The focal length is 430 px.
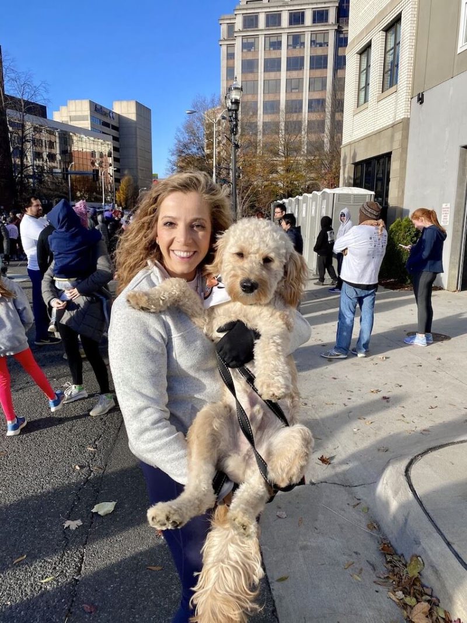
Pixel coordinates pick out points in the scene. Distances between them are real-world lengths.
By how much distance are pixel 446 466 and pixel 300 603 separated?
1.67 metres

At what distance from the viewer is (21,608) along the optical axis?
92.7 inches

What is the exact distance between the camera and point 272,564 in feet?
8.70

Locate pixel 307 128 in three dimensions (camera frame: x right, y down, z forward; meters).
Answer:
(8.67, -21.26, 50.59)

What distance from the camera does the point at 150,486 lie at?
1.90 meters

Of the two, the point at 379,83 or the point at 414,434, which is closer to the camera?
the point at 414,434

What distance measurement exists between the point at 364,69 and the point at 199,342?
707 inches

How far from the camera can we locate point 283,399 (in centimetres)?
200

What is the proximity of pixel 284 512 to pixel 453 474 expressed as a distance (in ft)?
4.26

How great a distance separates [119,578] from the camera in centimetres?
258

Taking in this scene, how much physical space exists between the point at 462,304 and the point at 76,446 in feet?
29.2

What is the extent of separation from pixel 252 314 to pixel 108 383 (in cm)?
361

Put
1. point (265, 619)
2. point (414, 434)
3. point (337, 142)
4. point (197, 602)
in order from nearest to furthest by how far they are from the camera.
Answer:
point (197, 602) < point (265, 619) < point (414, 434) < point (337, 142)

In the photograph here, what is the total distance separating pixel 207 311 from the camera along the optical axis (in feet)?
6.80

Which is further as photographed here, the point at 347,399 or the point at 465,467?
the point at 347,399

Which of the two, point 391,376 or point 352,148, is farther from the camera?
point 352,148

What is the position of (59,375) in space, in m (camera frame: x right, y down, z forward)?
(-2.39, 0.88, 5.98)

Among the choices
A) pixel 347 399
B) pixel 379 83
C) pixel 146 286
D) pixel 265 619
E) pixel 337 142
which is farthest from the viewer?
pixel 337 142

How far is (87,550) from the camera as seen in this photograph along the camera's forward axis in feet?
9.16

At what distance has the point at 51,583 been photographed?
2529mm

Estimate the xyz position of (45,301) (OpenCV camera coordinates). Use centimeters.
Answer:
(-223, -12, 515)

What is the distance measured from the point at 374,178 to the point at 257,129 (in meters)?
39.8

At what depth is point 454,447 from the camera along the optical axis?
12.0 ft
